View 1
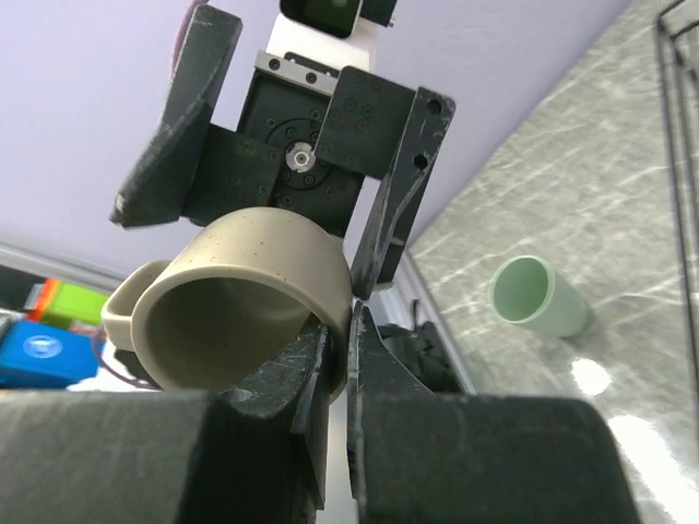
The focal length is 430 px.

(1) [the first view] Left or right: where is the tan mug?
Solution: left
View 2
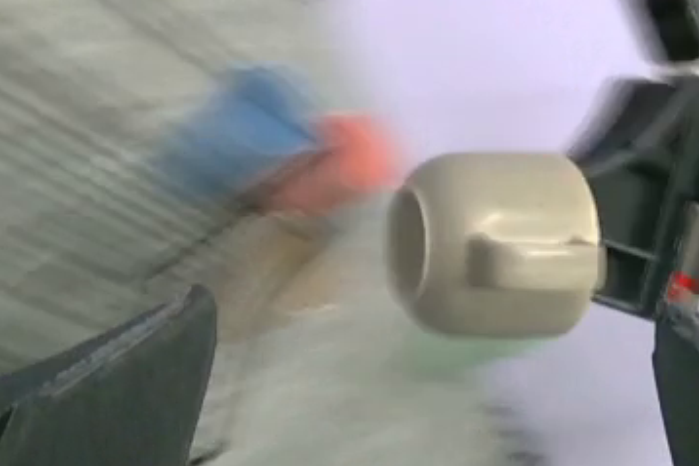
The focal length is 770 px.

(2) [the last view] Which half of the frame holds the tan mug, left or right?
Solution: right
